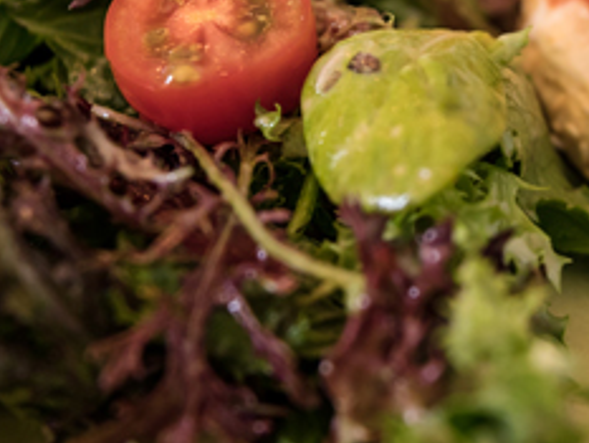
- depth to the red cherry tomato half at (211, 41): 18.2 cm
